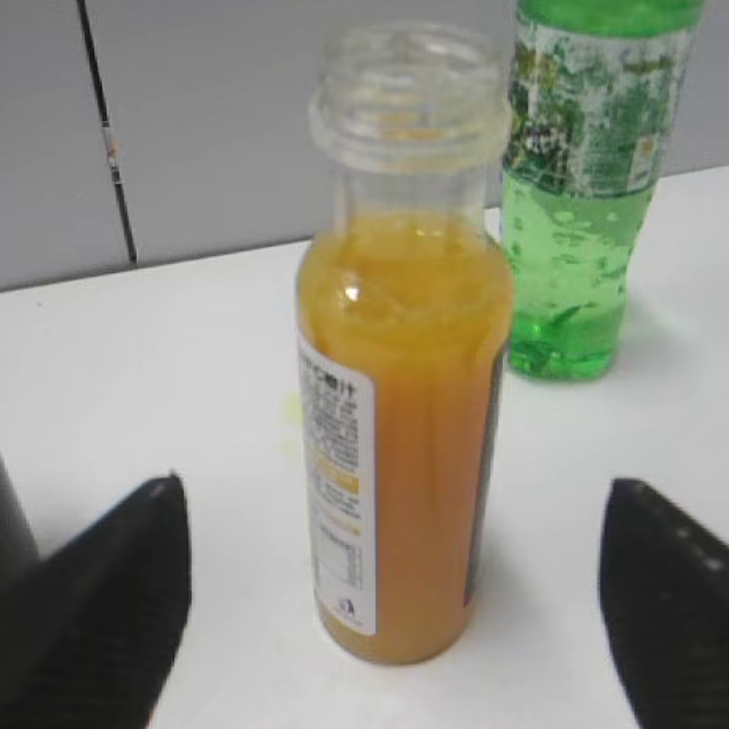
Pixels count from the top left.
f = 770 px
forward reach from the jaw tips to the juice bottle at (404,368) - 5.5 cm
